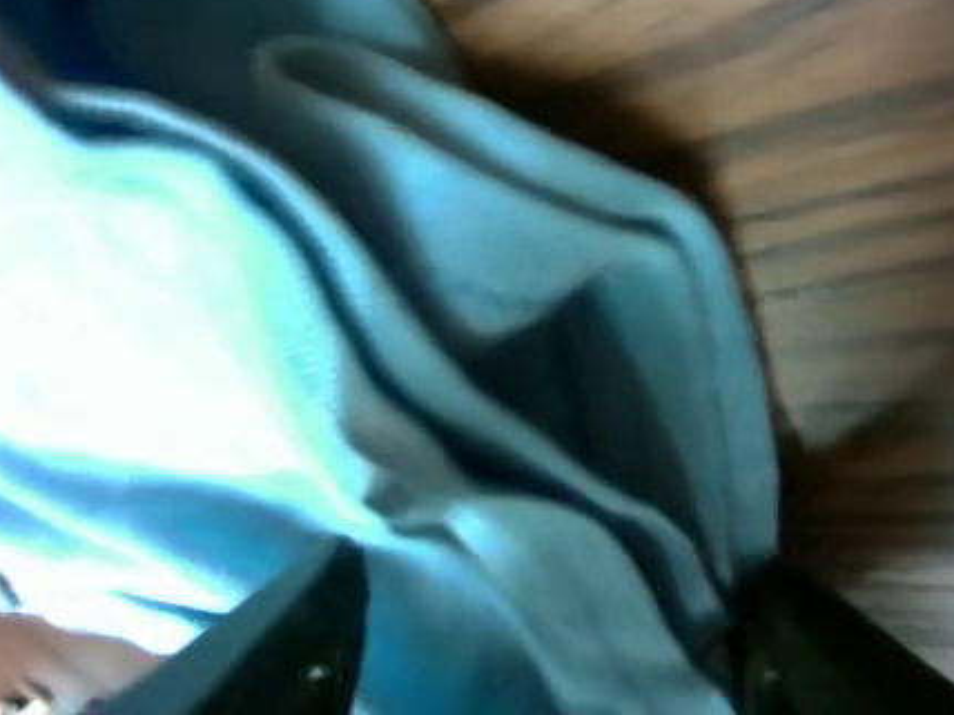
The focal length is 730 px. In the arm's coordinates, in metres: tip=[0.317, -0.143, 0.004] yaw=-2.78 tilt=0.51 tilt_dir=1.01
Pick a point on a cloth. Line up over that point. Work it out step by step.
Cloth: at (266, 312)
Where the gripper would land: (542, 576)
Offset right in the image ≈ -0.032 m
Offset up in the image ≈ 0.036 m
Image right, in the arm's axes = (cos(yaw), sin(yaw)) = (cos(-2.78), sin(-2.78)) = (-0.935, -0.354)
Image up, in the arm's axes = (-sin(yaw), cos(yaw)) = (0.354, -0.935)
Move = offset right * image right + offset up * image up = -0.032 * (-0.935, -0.354) + 0.036 * (0.354, -0.935) = (0.043, -0.022) m
New position = tip + move = (0.317, -0.143) + (0.043, -0.022) = (0.360, -0.165) m
Distance to move = sqrt(0.043^2 + (-0.022)^2) = 0.048 m
Lined up before moving (within 0.02 m)? 0.048 >= 0.02, so no
